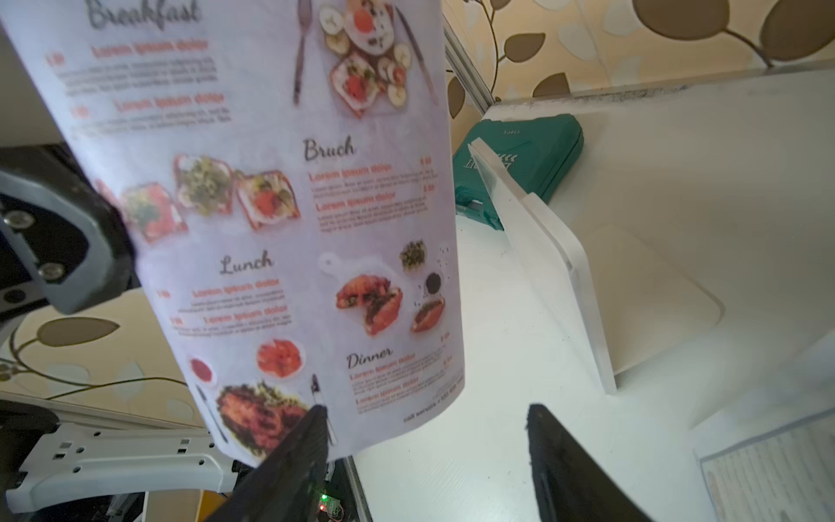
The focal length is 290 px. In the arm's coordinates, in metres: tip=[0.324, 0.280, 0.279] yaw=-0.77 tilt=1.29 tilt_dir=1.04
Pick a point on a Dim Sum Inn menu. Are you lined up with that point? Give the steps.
Dim Sum Inn menu: at (250, 120)
Spot straight below the gripper: (627, 499)
Error right in the picture ≈ -0.003 m
Error up in the picture ≈ 0.063 m
Picture right, in the arm's axes = (cos(yaw), sin(yaw)) = (cos(-0.77), sin(-0.77)) = (0.718, -0.696)
Picture up, in the arm's axes = (-sin(yaw), cos(yaw)) = (0.696, 0.718)
Move = error right · picture right + error up · picture up = -0.003 · (0.718, -0.696) + 0.063 · (0.696, 0.718) = (0.042, 0.047) m
New position = tip + move = (0.324, 0.280) + (0.042, 0.047) = (0.366, 0.327) m
Length of the move = √(0.042² + 0.047²) = 0.063 m
Lined up (within 0.02 m)? 0.063 ≥ 0.02, so no
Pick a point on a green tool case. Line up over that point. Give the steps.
Green tool case: at (537, 147)
Spot straight below the gripper: (627, 499)
Error right in the picture ≈ 0.053 m, after correcting for the viewing angle (in raw pixels, the point is left of the landing spot)
Error up in the picture ≈ 0.396 m
Picture right, in the arm's axes = (cos(yaw), sin(yaw)) = (cos(-0.77), sin(-0.77)) = (0.718, -0.696)
Picture up, in the arm's axes = (-sin(yaw), cos(yaw)) = (0.696, 0.718)
Move = error right · picture right + error up · picture up = 0.053 · (0.718, -0.696) + 0.396 · (0.696, 0.718) = (0.314, 0.247) m
New position = tip + move = (0.324, 0.280) + (0.314, 0.247) = (0.638, 0.527) m
Length of the move = √(0.314² + 0.247²) = 0.400 m
Lined up before moving (within 0.02 m)? 0.400 ≥ 0.02, so no
